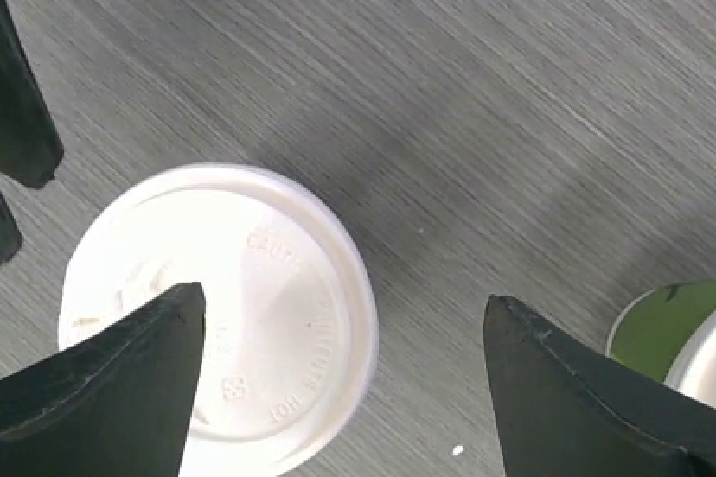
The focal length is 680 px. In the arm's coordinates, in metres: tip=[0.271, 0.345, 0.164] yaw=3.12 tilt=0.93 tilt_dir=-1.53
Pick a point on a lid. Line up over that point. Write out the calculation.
Lid: at (291, 317)
Spot straight below the gripper: (351, 303)
Gap right in the image ~ -0.015 m
Gap up in the image ~ -0.003 m
Image right, in the arm's axes = (cos(yaw), sin(yaw)) = (cos(3.12), sin(3.12)) = (-1.000, 0.022)
Image up, in the arm's axes = (-sin(yaw), cos(yaw)) = (-0.022, -1.000)
Move = gap right * image right + gap up * image up = -0.015 * (-1.000, 0.022) + (-0.003) * (-0.022, -1.000) = (0.015, 0.003) m
Target = tip + move = (0.271, 0.345) + (0.015, 0.003) = (0.286, 0.348) m
Length of the move = sqrt(0.015**2 + 0.003**2) = 0.015 m
Lined up already (within 0.02 m)? 0.015 < 0.02, so yes
